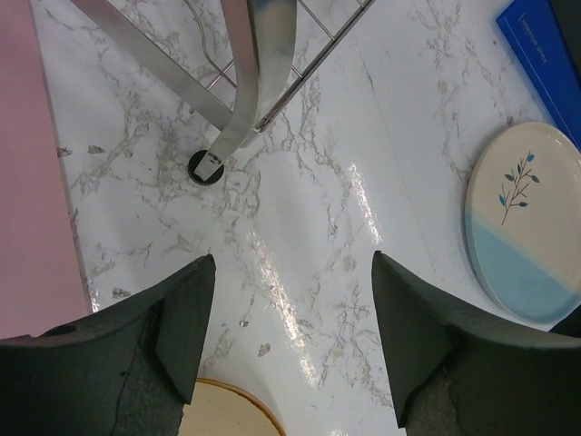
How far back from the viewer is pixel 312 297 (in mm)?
271

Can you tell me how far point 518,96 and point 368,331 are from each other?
0.301 metres

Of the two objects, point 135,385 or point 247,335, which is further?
point 247,335

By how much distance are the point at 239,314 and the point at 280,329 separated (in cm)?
3.4

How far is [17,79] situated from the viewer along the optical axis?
20.1 cm

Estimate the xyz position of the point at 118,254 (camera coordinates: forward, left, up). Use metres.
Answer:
(0.220, 0.110, -0.022)

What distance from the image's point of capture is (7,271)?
190 mm

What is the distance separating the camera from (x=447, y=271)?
1.070ft

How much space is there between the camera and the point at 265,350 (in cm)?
25.5

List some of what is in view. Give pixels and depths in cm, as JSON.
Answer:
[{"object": "pink mat", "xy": [32, 182], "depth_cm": 20.0}, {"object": "rack leg", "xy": [238, 118], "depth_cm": 12.8}]

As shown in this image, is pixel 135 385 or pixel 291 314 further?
pixel 291 314

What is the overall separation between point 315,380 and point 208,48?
255 mm

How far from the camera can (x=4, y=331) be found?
0.613 ft

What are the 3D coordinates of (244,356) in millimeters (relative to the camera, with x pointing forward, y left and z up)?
(249, 36, -96)

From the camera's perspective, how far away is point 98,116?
0.721 ft

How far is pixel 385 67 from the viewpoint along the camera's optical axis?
12.19 inches

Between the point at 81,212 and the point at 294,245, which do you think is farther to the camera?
the point at 294,245

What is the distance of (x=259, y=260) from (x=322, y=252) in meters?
0.052
